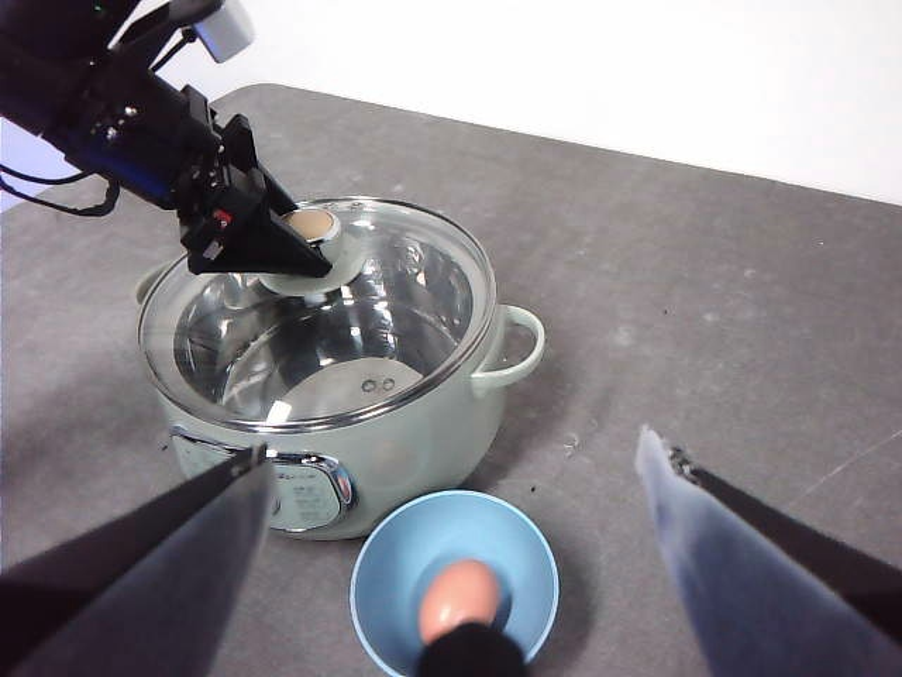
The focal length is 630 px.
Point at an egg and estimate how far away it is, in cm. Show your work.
Pixel: (458, 600)
Endpoints: (419, 610), (499, 584)
Apparent span = √((499 − 419)² + (610 − 584)²) = 84 px
True span ≈ 5.1 cm
Depth = focal length × true span / apparent span = 630 × 5.1 / 84 = 38.2 cm
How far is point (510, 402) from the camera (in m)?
0.533
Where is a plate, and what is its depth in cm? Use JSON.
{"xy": [374, 566], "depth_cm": 38.6}
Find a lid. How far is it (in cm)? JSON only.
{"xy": [326, 340], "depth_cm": 52.3}
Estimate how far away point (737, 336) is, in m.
0.572
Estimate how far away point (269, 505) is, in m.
0.128
